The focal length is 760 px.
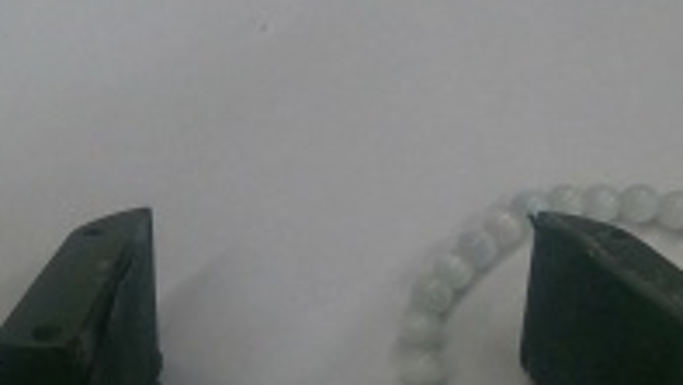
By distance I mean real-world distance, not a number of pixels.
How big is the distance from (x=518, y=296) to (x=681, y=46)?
66mm

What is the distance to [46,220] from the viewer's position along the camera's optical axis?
118 millimetres

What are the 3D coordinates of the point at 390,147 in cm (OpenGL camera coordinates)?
(0.8, 0.8, -13.2)

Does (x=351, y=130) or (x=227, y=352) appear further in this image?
(x=351, y=130)

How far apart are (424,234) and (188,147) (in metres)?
0.043

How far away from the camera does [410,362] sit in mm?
108

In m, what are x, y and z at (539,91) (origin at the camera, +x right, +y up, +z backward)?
(0.035, 0.018, -0.142)

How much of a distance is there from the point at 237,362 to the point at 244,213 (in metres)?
0.026

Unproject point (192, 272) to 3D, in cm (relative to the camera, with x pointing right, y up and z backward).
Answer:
(-2.3, -1.3, -11.6)

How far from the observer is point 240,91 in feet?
0.449

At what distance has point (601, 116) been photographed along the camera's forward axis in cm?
14.0

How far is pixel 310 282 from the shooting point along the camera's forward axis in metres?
0.116

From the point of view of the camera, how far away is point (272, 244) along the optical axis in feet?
0.393

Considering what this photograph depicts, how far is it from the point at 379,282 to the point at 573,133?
0.046 metres

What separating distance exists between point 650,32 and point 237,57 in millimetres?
79

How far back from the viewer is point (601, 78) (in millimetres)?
145

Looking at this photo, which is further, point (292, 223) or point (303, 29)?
point (303, 29)

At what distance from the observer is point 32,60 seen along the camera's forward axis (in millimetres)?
138

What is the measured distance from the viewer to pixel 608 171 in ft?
0.435

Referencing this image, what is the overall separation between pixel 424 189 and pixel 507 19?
4.5 centimetres
